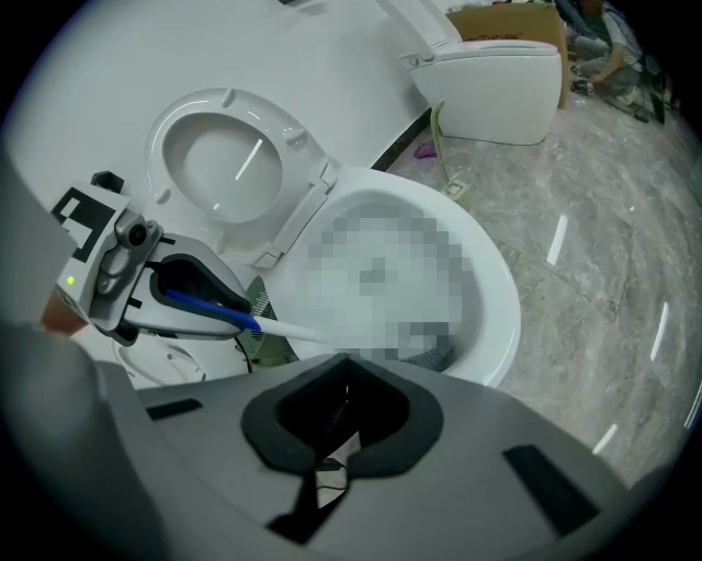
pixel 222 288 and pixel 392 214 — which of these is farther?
pixel 392 214

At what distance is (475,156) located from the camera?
1.873 ft

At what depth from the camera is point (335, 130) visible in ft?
2.109

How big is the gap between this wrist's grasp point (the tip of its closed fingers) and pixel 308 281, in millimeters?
328

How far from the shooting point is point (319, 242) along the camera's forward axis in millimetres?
419

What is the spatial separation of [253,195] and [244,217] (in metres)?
0.061

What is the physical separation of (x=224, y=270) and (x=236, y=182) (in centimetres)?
32.0

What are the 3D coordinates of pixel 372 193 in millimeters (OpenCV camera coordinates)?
(44, -160, 301)

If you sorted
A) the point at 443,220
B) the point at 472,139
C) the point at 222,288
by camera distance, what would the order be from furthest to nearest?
the point at 472,139, the point at 443,220, the point at 222,288

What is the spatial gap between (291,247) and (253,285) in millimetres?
450

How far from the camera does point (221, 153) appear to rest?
27.6cm

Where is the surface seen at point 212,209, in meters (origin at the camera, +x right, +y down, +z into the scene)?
(-0.314, -0.151, 0.300)

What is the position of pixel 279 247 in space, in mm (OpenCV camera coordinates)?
(-170, -69, 378)

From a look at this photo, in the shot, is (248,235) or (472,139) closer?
(248,235)

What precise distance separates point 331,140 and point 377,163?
1.011ft

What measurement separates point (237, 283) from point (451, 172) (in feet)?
2.946

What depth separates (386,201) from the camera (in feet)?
0.956

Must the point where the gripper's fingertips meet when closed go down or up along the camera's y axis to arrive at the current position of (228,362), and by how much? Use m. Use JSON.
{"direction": "down", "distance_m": 0.302}

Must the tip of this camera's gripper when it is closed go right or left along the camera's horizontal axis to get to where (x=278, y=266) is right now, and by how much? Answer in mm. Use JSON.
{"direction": "left", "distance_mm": 174}

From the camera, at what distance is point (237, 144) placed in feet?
0.920

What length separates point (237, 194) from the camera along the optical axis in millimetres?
327

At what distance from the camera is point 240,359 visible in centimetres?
58.6

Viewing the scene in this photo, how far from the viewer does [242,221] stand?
0.323m

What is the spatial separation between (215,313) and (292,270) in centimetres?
26.8

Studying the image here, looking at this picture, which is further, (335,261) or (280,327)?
(335,261)

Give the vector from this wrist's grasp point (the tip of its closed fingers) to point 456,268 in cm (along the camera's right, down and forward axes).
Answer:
(14.8, -6.2, 9.1)

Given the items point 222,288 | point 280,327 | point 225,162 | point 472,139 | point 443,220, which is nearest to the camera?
point 222,288
